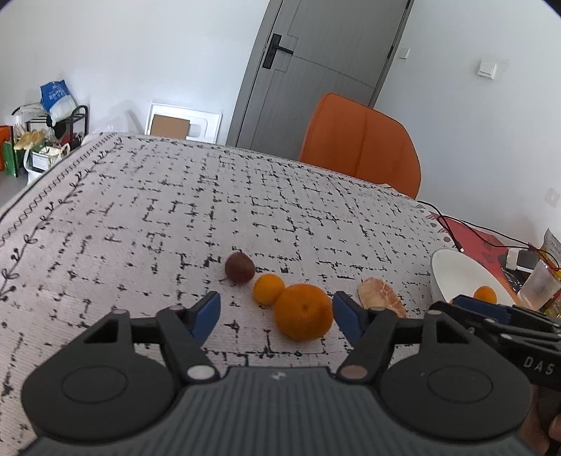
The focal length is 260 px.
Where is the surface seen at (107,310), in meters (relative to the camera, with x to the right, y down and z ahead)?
(-0.117, 0.052, 0.146)

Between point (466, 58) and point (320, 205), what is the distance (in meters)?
1.239

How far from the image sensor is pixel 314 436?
0.129 feet

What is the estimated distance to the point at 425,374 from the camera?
5.3 cm

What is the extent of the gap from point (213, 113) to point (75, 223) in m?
1.477

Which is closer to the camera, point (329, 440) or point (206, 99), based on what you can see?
point (329, 440)

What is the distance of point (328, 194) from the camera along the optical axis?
0.402 m

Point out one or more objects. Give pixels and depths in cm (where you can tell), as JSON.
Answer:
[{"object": "clear plastic cup", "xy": [538, 287]}, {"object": "dark brown fruit", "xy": [239, 267], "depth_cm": 20.1}]

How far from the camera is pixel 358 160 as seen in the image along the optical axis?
0.792 metres

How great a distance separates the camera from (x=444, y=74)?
0.948 meters

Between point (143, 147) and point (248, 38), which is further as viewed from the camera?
point (248, 38)

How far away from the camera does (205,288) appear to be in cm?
19.4

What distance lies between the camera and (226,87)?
138.5cm

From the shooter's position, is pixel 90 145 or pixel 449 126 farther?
pixel 449 126

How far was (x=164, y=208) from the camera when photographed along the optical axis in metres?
0.249

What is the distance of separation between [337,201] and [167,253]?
271mm

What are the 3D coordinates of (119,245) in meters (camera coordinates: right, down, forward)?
(-0.135, 0.009, 0.191)

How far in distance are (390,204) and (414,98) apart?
1159 millimetres
